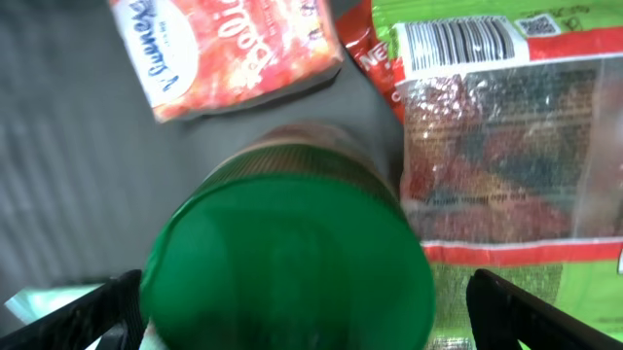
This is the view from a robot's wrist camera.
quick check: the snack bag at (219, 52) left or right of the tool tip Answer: Relative to the end effector, the snack bag at (219, 52) falls on the left.
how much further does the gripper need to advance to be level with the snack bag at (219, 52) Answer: Only counting the approach direction, the snack bag at (219, 52) is forward of the fingertip plane by 67 millimeters.
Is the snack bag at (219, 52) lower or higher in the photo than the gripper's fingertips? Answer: The snack bag at (219, 52) is higher in the photo.
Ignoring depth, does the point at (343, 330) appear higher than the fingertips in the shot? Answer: No.
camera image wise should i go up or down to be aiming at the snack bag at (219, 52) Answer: In the wrist camera frame, the gripper points at the snack bag at (219, 52) by going up.
